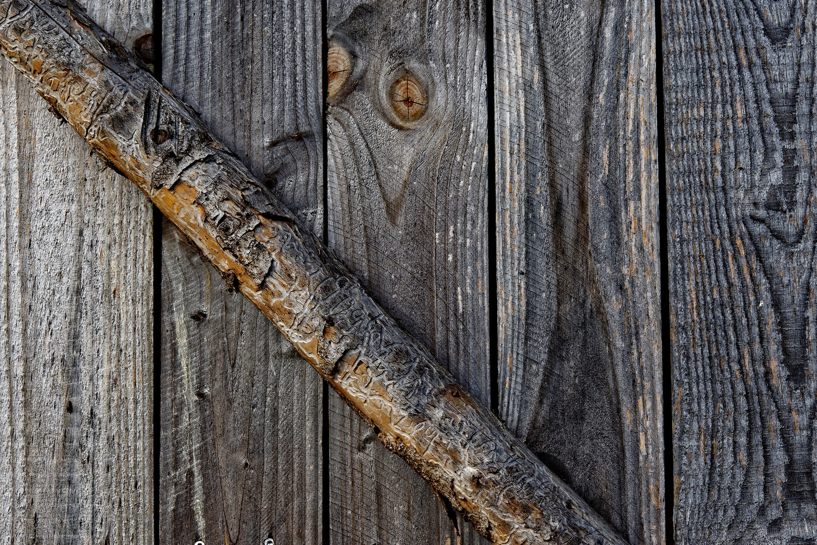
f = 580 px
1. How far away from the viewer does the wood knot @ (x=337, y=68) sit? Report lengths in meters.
0.524
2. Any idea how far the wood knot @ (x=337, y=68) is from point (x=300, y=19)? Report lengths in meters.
0.056
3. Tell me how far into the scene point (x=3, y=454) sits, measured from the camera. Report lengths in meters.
0.522
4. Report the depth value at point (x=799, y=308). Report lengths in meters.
0.508
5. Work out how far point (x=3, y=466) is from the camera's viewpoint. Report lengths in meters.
0.521
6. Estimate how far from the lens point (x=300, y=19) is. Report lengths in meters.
0.525
